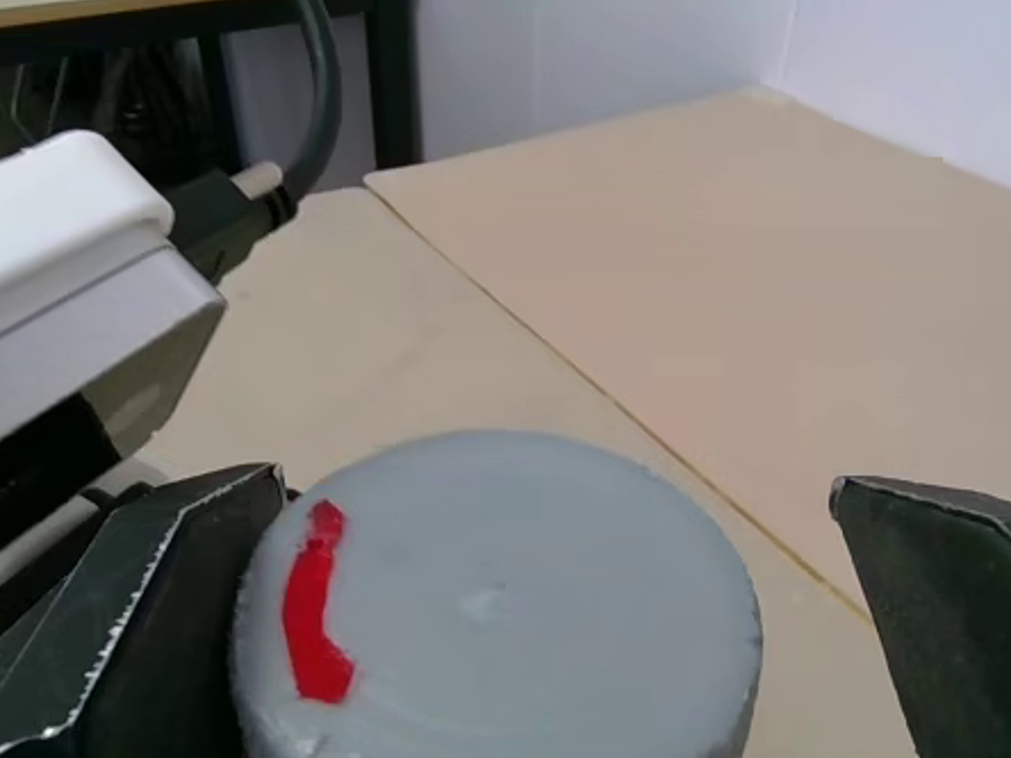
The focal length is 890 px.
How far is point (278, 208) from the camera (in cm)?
14.2
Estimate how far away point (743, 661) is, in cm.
7.9
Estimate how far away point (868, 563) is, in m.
0.089
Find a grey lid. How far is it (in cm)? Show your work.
Pixel: (543, 615)
Opposite edges: (241, 603), (749, 709)
Span in pixels = √((749 − 241)² + (709 − 603)²) = 519 px
Actual span ≈ 4.4 cm
Depth = focal length × actual span ÷ span in pixels = 890 × 4.4 ÷ 519 = 7.5 cm
